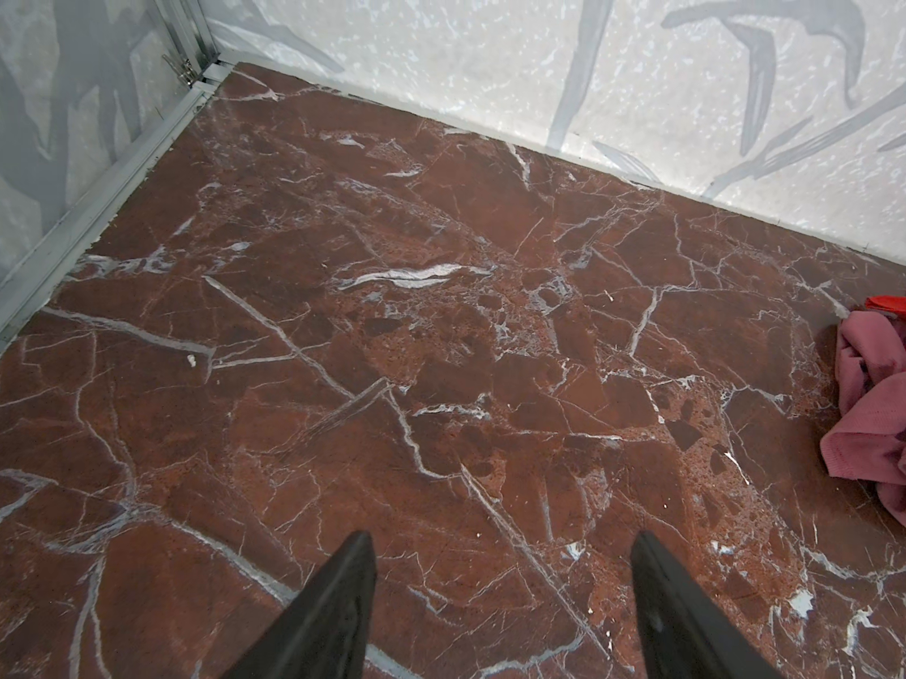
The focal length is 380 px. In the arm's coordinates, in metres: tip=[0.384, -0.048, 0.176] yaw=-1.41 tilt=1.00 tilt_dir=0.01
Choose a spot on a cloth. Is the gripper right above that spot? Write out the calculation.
Cloth: pixel (885, 444)
Where the gripper would land: (442, 565)
Error right in the picture ≈ 0.345 m
Error up in the picture ≈ 0.077 m
Picture right, in the arm's axes = (cos(yaw), sin(yaw)) = (cos(-1.41), sin(-1.41)) = (0.160, -0.987)
Picture up, in the arm's axes = (-sin(yaw), cos(yaw)) = (0.987, 0.160)
Move = error right × picture right + error up × picture up = 0.345 × (0.160, -0.987) + 0.077 × (0.987, 0.160) = (0.131, -0.328) m
New position = tip + move = (0.384, -0.048) + (0.131, -0.328) = (0.515, -0.376) m
Distance to move = √(0.131² + (-0.328)²) = 0.353 m
Lined up (within 0.02 m)? 0.353 ≥ 0.02, so no
